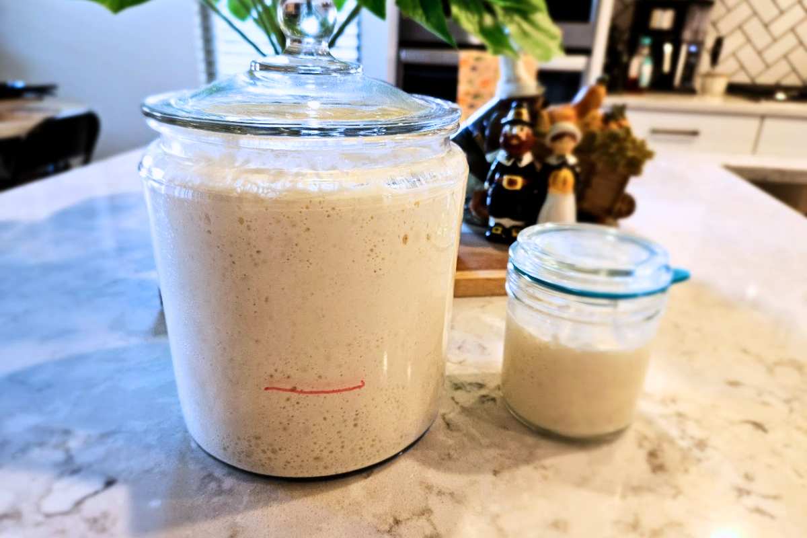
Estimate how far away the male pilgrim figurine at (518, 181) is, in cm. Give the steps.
Edges: (512, 104), (515, 239)
Real size ≈ 16.9 cm
Apparent size = √((515 - 512)² + (239 - 104)²) = 135 px
Focal length ≈ 570 px
Distance = focal length · real size / apparent size = 570 · 16.9 / 135 = 71.4 cm
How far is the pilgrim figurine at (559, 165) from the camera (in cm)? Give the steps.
Edges: (563, 120), (557, 223)
Real size ≈ 12.9 cm
Apparent size = √((563 - 557)² + (223 - 120)²) = 103 px
Distance = focal length · real size / apparent size = 570 · 12.9 / 103 = 71.4 cm
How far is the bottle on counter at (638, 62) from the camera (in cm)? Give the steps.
Edges: (646, 35), (637, 89)
Real size ≈ 21.8 cm
Apparent size = √((646 - 637)² + (89 - 35)²) = 55 px
Distance = focal length · real size / apparent size = 570 · 21.8 / 55 = 225.9 cm
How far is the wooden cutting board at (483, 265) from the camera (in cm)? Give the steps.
Edges: (480, 227), (480, 297)
Real size ≈ 8.3 cm
Apparent size = 297 - 227 = 70 px
Distance = focal length · real size / apparent size = 570 · 8.3 / 70 = 67.6 cm
